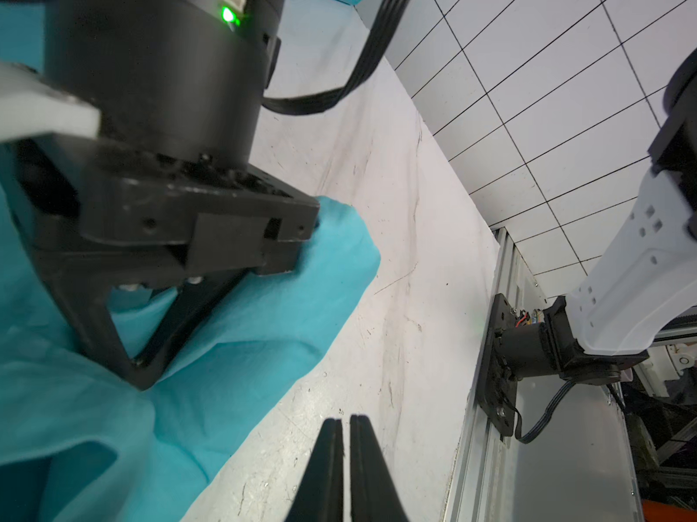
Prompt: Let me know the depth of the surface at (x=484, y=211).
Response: 63.5 centimetres

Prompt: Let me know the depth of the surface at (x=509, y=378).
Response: 39.8 centimetres

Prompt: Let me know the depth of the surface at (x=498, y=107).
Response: 53.2 centimetres

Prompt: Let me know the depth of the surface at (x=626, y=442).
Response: 69.9 centimetres

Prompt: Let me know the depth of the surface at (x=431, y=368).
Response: 32.0 centimetres

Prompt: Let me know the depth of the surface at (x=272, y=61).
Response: 9.5 centimetres

